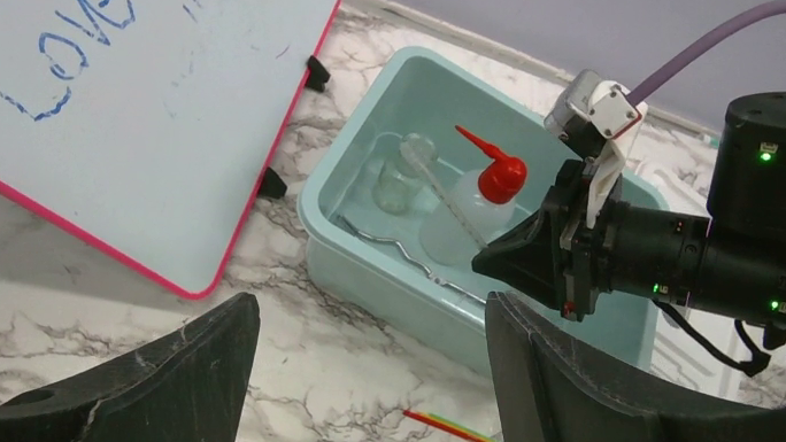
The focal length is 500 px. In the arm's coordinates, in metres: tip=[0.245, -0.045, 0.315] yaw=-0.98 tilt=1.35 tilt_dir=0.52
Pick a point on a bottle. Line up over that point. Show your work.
Bottle: pixel (486, 188)
Spot straight below the gripper: (273, 423)
Error right in the image ≈ 0.146 m
Error up in the image ≈ 0.179 m
Image right, in the arm's axes = (cos(yaw), sin(yaw)) = (cos(-0.98), sin(-0.98)) = (0.557, -0.830)
Image up, in the arm's axes = (-sin(yaw), cos(yaw)) = (0.830, 0.557)
Move = error right · image right + error up · image up = 0.146 · (0.557, -0.830) + 0.179 · (0.830, 0.557) = (0.230, -0.021) m
Target = tip + move = (0.245, -0.045) + (0.230, -0.021) = (0.475, -0.066) m
Distance to move = √(0.230² + (-0.021)²) = 0.231 m
Lined up to begin with (within 0.02 m)? 0.231 ≥ 0.02, so no
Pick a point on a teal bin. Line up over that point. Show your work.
Teal bin: pixel (425, 97)
Spot straight below the gripper: (273, 423)
Error right in the image ≈ 0.098 m
Error up in the image ≈ 0.277 m
Image right, in the arm's axes = (cos(yaw), sin(yaw)) = (cos(-0.98), sin(-0.98)) = (0.557, -0.830)
Image up, in the arm's axes = (-sin(yaw), cos(yaw)) = (0.830, 0.557)
Move = error right · image right + error up · image up = 0.098 · (0.557, -0.830) + 0.277 · (0.830, 0.557) = (0.284, 0.073) m
Target = tip + move = (0.245, -0.045) + (0.284, 0.073) = (0.529, 0.028) m
Distance to move = √(0.284² + 0.073²) = 0.293 m
Lined up to begin with (within 0.02 m)? 0.293 ≥ 0.02, so no
